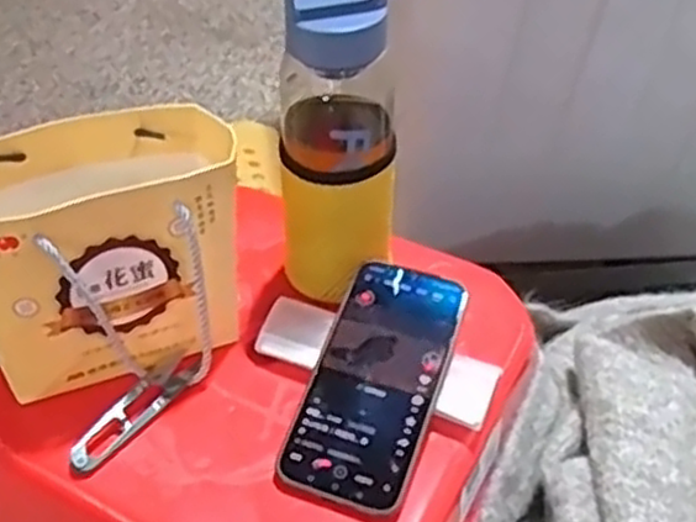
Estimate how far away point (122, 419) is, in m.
0.527
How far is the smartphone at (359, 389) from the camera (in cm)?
52.8
